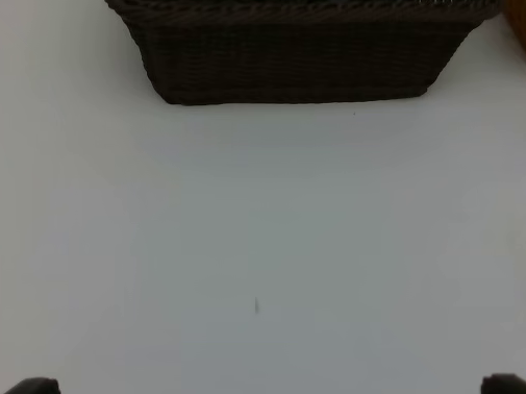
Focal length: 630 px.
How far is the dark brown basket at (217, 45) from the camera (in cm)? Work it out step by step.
Physical span ≈ 24.9 cm
Edge pixels: (140, 46), (456, 46)
Apparent span = 456 - 140 = 316 px
Distance = focal length * physical span / apparent span = 630 * 24.9 / 316 = 49.6 cm
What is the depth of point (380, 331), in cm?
42.1
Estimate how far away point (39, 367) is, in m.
0.392
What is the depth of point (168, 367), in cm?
39.7
